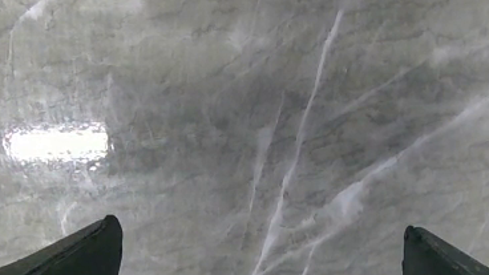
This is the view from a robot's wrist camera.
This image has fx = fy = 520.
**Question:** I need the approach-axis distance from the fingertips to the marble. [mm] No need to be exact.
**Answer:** 69 mm

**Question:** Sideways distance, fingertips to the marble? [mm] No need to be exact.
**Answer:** right 3 mm

